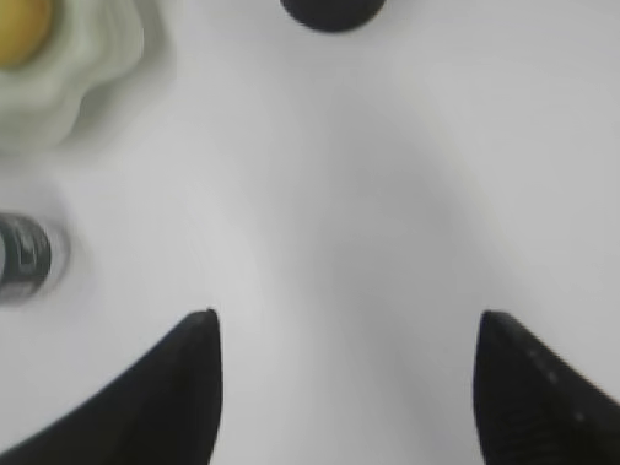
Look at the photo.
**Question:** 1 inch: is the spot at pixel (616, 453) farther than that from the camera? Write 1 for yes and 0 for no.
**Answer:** 1

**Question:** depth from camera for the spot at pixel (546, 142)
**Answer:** Estimated at 38.9 centimeters.

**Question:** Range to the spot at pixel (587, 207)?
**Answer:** The spot at pixel (587, 207) sits about 38.7 centimeters away.

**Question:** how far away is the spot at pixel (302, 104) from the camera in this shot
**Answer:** Somewhere near 39.3 centimeters.

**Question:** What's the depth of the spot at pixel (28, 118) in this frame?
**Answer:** Estimated at 38.1 centimeters.

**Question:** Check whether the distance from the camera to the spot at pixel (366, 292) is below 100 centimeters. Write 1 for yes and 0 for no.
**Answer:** 1

